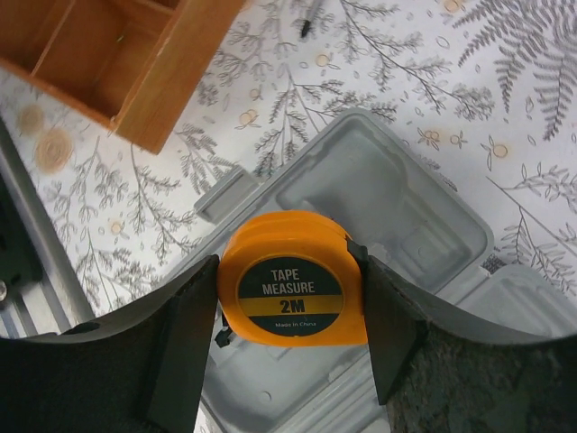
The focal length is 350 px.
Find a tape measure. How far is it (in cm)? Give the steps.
Location: (289, 284)
Edges: (217, 281), (360, 276)
Span in the image = sqrt((360 - 217)^2 + (281 - 276)^2) = 143 px
Physical span: about 5.4 cm
Depth = focal length * physical span / span in the image = 350 * 5.4 / 143 = 13.2 cm
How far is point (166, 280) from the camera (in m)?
0.23
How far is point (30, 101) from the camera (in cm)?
31.1
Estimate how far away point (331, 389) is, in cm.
20.2
